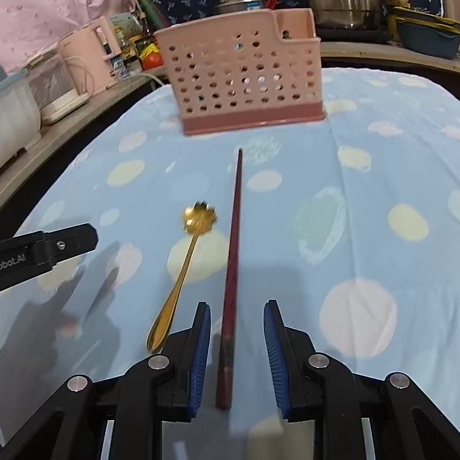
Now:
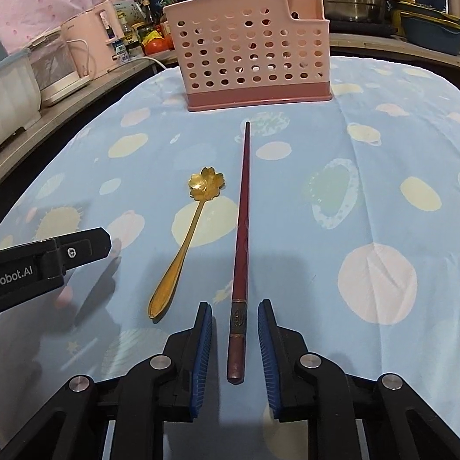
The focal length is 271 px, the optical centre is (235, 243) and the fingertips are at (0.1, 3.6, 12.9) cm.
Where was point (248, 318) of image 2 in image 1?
[236, 352]
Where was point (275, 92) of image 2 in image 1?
[267, 115]
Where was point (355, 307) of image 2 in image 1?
[334, 341]
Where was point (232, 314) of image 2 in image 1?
[221, 350]
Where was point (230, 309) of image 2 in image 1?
[219, 346]
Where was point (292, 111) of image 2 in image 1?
[283, 135]
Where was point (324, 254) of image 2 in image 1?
[308, 291]
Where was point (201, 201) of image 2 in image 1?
[194, 236]
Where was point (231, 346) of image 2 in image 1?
[220, 377]
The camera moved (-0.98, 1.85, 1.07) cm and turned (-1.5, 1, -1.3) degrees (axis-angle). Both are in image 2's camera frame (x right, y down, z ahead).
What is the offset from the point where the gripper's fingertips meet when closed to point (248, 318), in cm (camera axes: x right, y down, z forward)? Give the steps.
Same point in image 1: (236, 352)
Lens distortion: too large to triangulate
Depth by eye ≈ 12.8 cm
Right of the camera = (x − centre x) × depth / focal length = (248 − 235) × 12.8 / 271 = 0.6 cm
Down from the camera = (y − centre y) × depth / focal length = (318 − 243) × 12.8 / 271 = 3.5 cm
From the fingertips = (right, down, depth) − fingertips = (0.6, 3.5, 12.8) − (0.1, 3.6, 12.9) = (0.5, -0.1, -0.1) cm
Would the fingertips close on that exact spot? yes
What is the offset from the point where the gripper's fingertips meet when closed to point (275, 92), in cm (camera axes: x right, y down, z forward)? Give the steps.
Same point in image 1: (267, 115)
Lens distortion: too large to triangulate
Depth by eye ≈ 28.4 cm
Right of the camera ≈ 4.7 cm
Down from the camera ≈ -18.1 cm
From the fingertips = (right, down, depth) − fingertips = (4.7, -18.1, 28.4) − (0.1, 3.6, 12.9) = (4.6, -21.7, 15.5) cm
Would the fingertips close on that exact spot? no
